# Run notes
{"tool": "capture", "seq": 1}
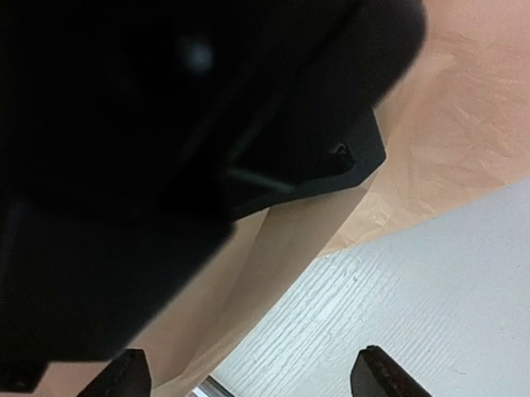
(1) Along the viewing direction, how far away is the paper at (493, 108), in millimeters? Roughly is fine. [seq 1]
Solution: 228 millimetres or so.
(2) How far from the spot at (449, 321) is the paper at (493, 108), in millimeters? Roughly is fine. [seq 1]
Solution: About 161 millimetres.
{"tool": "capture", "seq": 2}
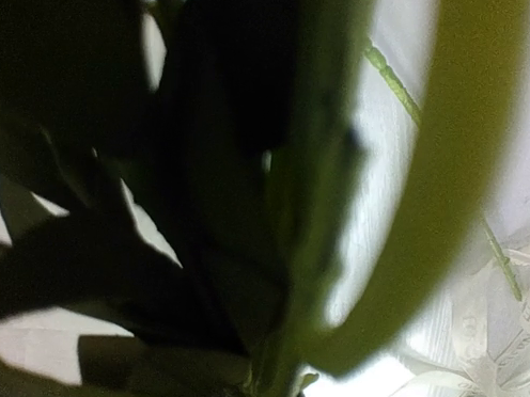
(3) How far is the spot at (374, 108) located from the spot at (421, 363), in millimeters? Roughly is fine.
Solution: It comes to 206 millimetres.
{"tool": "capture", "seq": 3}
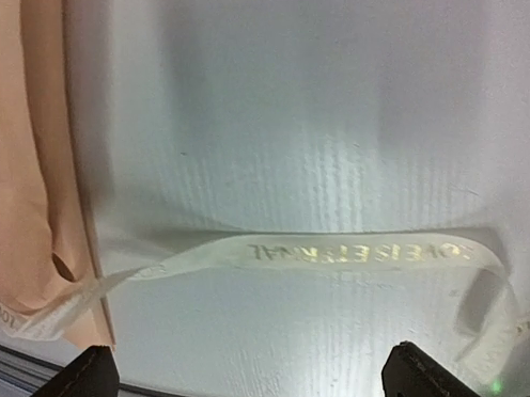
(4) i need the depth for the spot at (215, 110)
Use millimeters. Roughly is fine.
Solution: Maybe 158 millimetres.
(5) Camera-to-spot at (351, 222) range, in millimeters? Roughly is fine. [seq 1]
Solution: Roughly 266 millimetres from the viewpoint.
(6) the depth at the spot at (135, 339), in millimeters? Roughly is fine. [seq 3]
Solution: It's 258 millimetres away.
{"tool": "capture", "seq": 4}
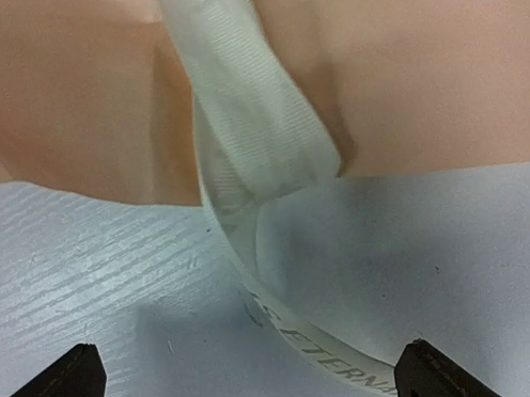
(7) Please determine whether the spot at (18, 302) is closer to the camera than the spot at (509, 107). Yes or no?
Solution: yes
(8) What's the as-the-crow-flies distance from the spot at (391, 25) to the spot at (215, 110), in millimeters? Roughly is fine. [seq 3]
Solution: Estimated: 83 millimetres.
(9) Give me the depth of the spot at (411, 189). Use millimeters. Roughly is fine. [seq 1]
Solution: Looks like 252 millimetres.
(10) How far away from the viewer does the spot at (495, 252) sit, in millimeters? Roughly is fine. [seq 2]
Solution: It's about 190 millimetres away.
